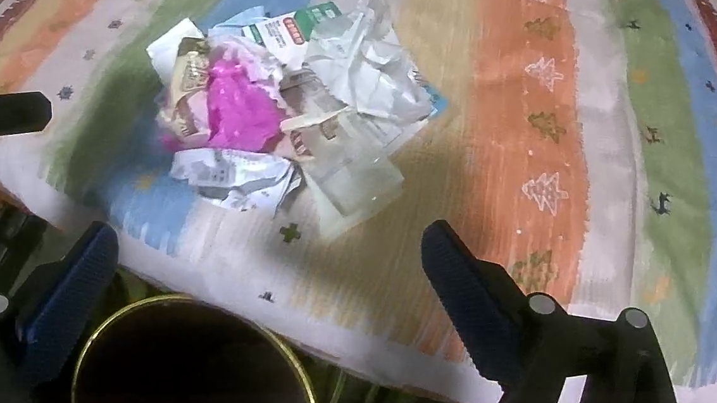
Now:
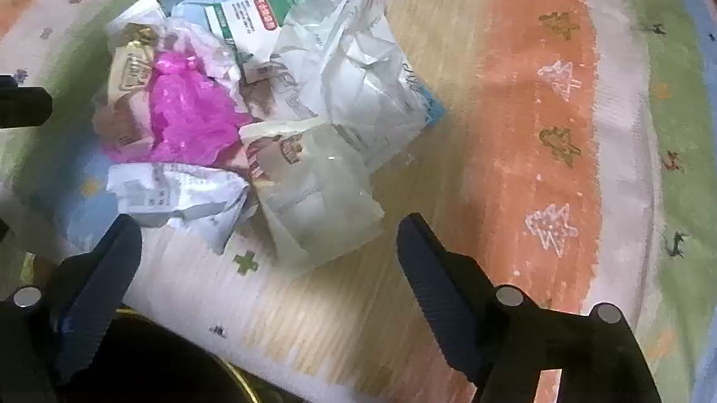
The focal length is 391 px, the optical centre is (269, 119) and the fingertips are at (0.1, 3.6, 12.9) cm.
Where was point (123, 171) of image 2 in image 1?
[188, 154]
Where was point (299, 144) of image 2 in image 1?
[336, 122]
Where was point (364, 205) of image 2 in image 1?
[388, 172]
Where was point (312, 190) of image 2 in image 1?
[346, 163]
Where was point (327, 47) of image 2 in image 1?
[350, 52]
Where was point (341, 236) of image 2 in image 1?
[371, 199]
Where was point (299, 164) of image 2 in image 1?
[335, 140]
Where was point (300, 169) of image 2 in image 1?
[335, 146]
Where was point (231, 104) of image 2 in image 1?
[273, 102]
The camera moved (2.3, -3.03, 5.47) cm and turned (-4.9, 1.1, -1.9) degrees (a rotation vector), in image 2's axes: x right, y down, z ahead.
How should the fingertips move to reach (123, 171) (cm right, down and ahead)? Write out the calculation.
In image 1: (188, 154)
Lens distortion: too large to triangulate
Estimated depth ≈ 21.6 cm
Right of the camera ≈ -8.5 cm
Down from the camera ≈ 3.0 cm
Offset = (right, down, depth) - fingertips = (-8.5, 3.0, 21.6) - (0.1, 3.6, 12.9) = (-8.6, -0.6, 8.7) cm
Between the fingers? no
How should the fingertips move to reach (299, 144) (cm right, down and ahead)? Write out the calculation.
In image 1: (336, 122)
Lens distortion: small
Corrected for the turn = (336, 122) rotated by (4.9, -1.1, 1.9) degrees = (329, 91)
Parallax in y = 91 - 144 = -53 px
Pixels from centre = 91 - 119 = -28 px
Depth = (focal length × move down - pixels from centre × move ahead) / parallax = (391 × (-3.03) - (-28) × 5.47) / (-53) = (-1184.73 - (-153.16)) / (-53) = -1031.57 / (-53) = 19.5 cm
Right of the camera = (x - centre x) × depth / focal length = (299 - 269) × 19.5 / 391 = 1.5 cm
Down from the camera = (y - centre y) × depth / focal length = (144 - 119) × 19.5 / 391 = 1.2 cm
Offset = (right, down, depth) - fingertips = (1.5, 1.2, 19.5) - (0.1, 3.6, 12.9) = (1.4, -2.4, 6.6) cm
Between the fingers? no
